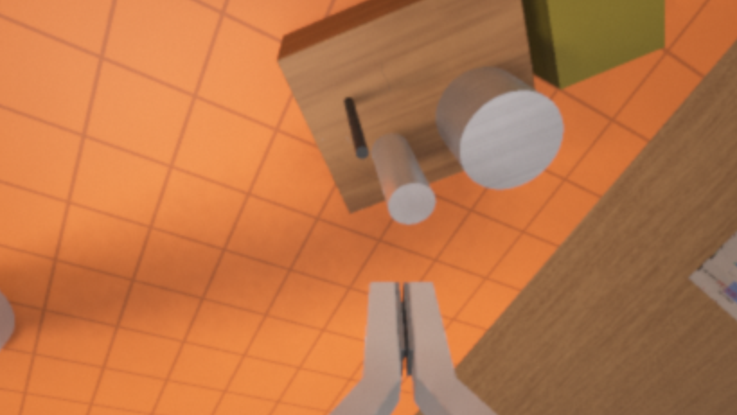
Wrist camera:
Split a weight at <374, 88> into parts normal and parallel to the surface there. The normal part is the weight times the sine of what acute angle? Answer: 90°
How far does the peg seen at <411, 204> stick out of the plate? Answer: 4.6 centimetres
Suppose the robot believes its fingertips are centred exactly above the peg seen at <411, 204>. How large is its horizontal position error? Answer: 1.4 centimetres
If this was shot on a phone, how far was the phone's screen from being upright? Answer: 57°
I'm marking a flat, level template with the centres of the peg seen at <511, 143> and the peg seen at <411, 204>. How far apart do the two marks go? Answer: 4.3 centimetres
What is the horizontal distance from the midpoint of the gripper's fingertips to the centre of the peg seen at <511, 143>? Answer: 5.6 centimetres
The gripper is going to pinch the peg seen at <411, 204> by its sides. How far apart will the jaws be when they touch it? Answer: 1.7 centimetres
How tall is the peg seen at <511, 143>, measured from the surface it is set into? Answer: 3.4 centimetres
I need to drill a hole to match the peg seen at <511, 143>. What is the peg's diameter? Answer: 4.0 centimetres
